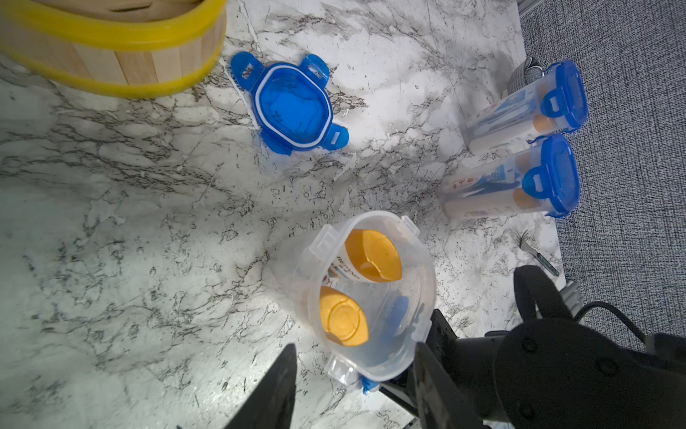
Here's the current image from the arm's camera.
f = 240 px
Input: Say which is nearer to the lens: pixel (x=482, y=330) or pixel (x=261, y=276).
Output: Pixel (x=261, y=276)
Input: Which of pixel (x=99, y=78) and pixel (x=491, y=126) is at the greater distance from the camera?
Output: Pixel (x=491, y=126)
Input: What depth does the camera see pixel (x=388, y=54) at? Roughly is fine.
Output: 33 cm
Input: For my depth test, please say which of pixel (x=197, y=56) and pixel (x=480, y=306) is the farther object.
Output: Pixel (x=480, y=306)
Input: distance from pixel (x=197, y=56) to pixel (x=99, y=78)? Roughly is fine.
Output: 6 cm
